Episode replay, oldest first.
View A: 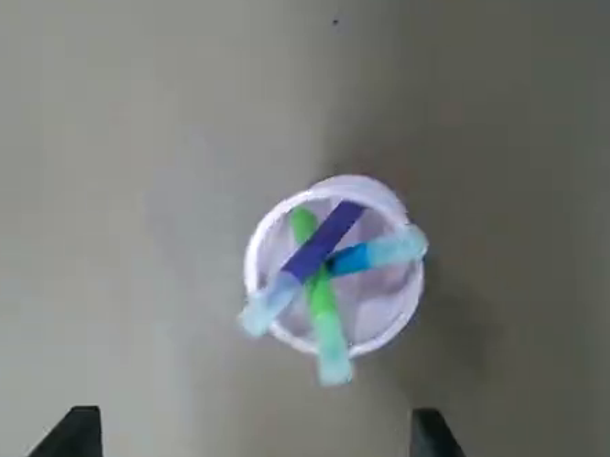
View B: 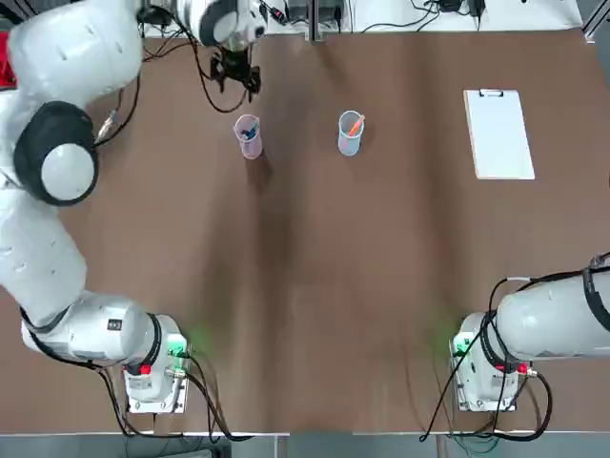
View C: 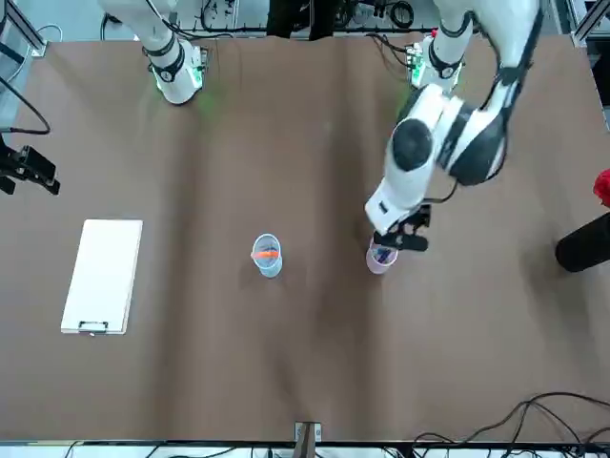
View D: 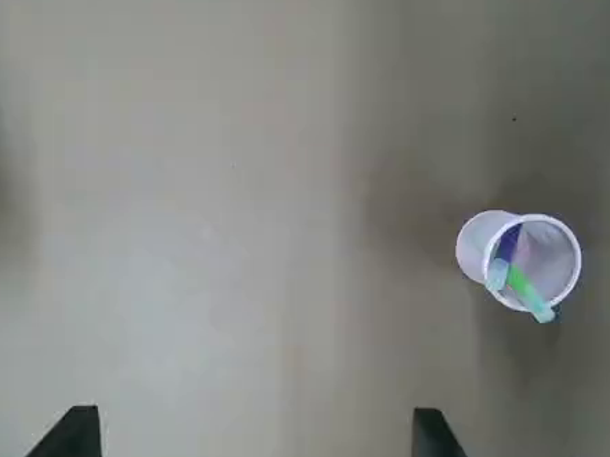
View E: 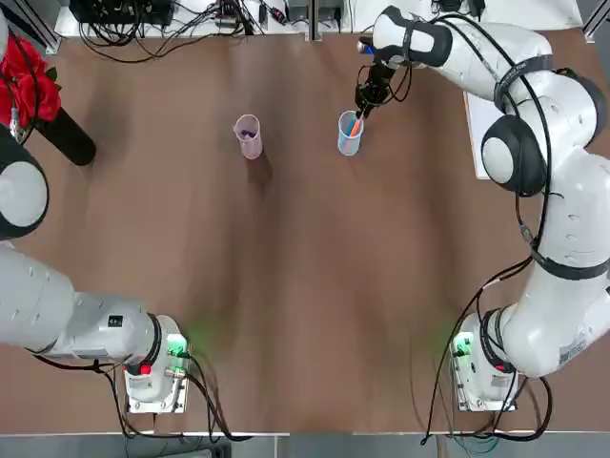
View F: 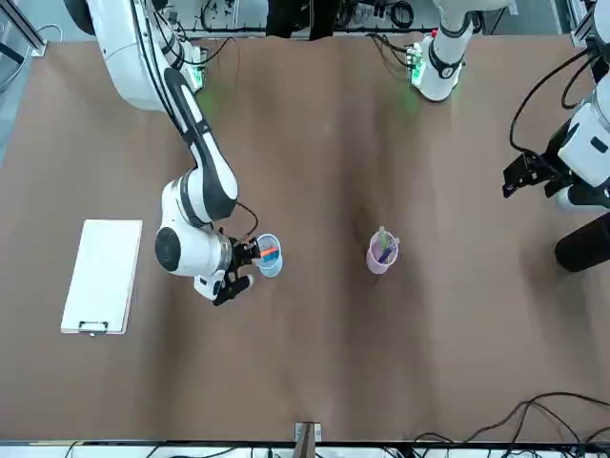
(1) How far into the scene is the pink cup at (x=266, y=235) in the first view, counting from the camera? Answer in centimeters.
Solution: The pink cup at (x=266, y=235) in the first view sits about 27.8 centimeters away.
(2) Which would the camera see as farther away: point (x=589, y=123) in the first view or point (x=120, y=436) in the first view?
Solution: Looks like point (x=120, y=436) in the first view.
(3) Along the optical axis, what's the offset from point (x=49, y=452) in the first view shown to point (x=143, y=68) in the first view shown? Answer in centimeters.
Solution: 24.4 centimeters farther.
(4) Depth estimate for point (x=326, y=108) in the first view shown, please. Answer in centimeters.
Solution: Somewhere near 34.7 centimeters.
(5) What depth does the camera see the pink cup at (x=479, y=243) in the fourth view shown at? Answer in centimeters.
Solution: The camera is 51.7 centimeters from the pink cup at (x=479, y=243) in the fourth view shown.
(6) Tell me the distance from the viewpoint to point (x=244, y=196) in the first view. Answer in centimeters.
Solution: 36.8 centimeters from the camera.
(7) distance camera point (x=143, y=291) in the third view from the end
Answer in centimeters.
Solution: 58.1 centimeters or so.
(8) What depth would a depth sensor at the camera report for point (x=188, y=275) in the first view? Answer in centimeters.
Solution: Its depth is about 38.7 centimeters.
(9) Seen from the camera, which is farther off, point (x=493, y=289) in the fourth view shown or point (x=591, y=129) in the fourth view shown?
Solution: That would be point (x=591, y=129) in the fourth view shown.
